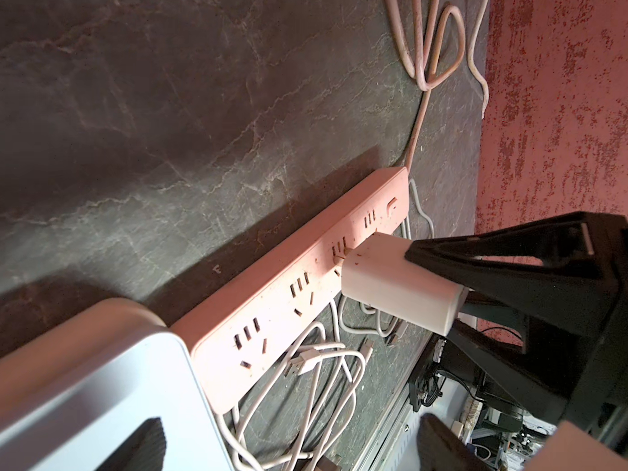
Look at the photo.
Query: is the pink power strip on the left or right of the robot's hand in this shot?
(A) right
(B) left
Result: (B)
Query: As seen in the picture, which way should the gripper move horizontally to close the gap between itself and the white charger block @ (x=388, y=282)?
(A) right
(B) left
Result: (A)
